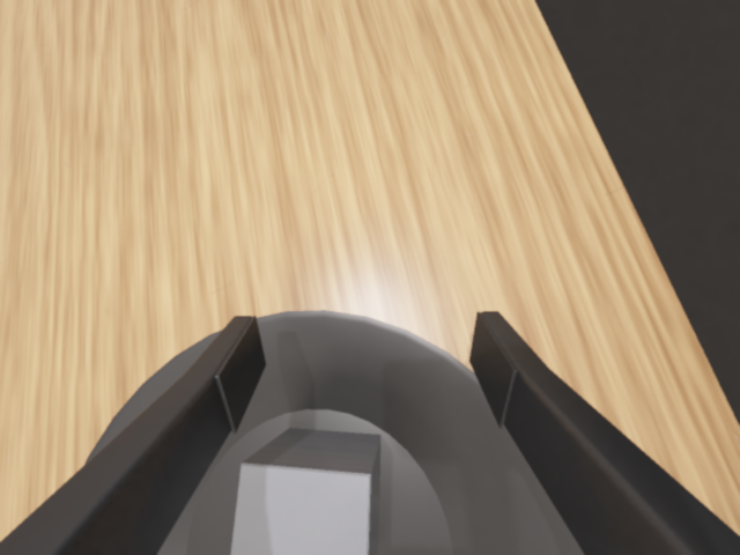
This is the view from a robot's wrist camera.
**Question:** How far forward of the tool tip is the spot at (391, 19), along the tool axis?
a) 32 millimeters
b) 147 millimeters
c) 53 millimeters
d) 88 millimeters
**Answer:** b

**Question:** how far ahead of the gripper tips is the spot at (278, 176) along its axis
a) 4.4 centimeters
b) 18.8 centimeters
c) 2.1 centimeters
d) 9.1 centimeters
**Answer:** d

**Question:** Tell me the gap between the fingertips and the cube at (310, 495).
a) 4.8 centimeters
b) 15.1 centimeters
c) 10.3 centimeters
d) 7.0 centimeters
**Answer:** a

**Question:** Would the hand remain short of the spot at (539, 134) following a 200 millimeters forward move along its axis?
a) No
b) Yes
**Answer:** a

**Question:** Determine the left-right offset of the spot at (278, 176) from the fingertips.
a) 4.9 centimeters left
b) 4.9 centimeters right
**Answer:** a

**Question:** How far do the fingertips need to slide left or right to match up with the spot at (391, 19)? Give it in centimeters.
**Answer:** 1.5 centimeters right

